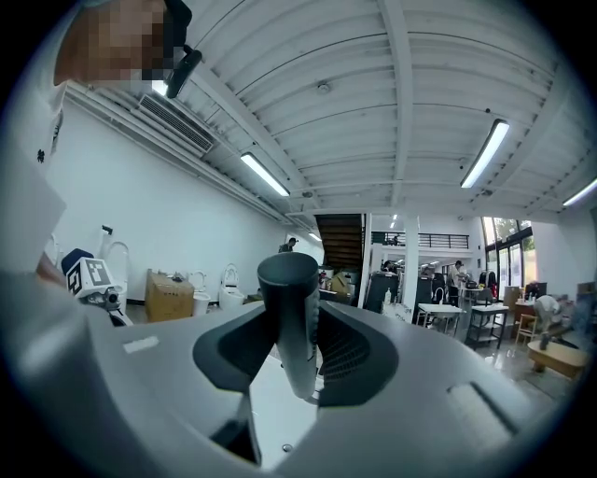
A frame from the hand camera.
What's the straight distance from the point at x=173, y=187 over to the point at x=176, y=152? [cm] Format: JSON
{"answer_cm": 62.9}
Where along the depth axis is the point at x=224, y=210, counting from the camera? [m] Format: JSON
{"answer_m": 2.971}
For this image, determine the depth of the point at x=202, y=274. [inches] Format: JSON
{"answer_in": 91.8}
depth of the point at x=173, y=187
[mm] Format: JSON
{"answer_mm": 1983}
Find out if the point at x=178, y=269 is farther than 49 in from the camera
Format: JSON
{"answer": true}
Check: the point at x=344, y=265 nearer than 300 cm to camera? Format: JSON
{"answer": false}
